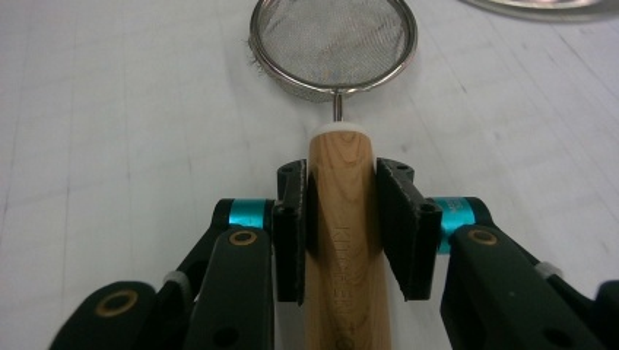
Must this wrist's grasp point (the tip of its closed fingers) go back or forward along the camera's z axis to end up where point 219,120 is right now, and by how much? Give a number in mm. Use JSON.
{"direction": "forward", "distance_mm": 23}

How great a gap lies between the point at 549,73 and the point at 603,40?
3.4 centimetres

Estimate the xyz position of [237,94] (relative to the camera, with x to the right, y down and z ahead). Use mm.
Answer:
(-32, -36, 140)

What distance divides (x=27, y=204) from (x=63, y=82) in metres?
0.061

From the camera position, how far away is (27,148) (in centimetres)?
13.4

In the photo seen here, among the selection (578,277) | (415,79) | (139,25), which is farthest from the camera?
(139,25)

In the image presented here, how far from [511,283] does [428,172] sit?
2.84 inches

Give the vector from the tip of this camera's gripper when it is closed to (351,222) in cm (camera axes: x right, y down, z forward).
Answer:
(0.2, 0.6, -2.9)

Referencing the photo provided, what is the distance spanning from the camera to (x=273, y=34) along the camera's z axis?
147 mm

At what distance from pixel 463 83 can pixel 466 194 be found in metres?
0.052

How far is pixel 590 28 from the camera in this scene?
14.7cm

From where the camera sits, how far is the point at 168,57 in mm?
151

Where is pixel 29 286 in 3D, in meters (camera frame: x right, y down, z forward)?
(-0.098, 0.039, 0.111)

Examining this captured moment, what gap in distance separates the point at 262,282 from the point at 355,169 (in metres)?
0.046

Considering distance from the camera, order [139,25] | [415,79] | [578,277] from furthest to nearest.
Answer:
[139,25] > [415,79] > [578,277]

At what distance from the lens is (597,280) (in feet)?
0.338

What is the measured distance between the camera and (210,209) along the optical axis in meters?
0.119

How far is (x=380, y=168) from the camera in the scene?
3.55 inches

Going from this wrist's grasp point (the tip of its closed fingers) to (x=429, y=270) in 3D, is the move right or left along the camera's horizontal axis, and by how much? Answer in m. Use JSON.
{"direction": "right", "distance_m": 0.018}

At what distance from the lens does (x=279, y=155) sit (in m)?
0.127

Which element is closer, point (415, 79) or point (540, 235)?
point (540, 235)

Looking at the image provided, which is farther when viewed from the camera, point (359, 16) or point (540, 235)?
point (359, 16)

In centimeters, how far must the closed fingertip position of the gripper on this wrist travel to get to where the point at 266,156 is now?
3.3

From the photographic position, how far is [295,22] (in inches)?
5.95

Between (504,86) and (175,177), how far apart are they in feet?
0.467

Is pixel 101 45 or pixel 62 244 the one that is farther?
pixel 101 45

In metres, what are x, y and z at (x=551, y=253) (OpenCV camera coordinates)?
(0.082, 0.027, 0.107)
